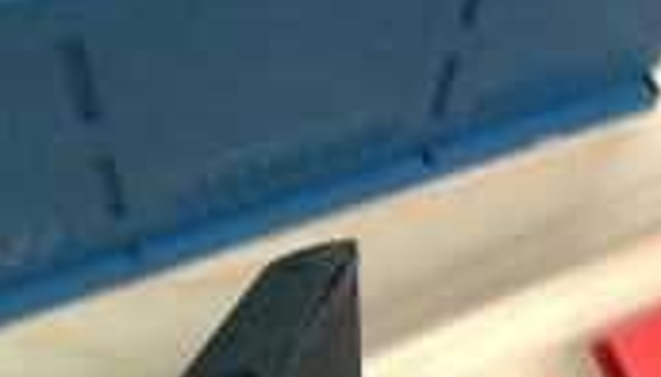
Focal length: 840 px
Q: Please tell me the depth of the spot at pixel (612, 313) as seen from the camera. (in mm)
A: 221 mm
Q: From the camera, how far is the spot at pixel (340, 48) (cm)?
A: 18.1 cm
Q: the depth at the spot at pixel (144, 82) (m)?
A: 0.167 m
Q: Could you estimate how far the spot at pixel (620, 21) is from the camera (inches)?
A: 8.6 in
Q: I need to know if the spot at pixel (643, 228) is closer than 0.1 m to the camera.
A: no
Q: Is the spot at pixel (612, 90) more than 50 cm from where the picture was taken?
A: no
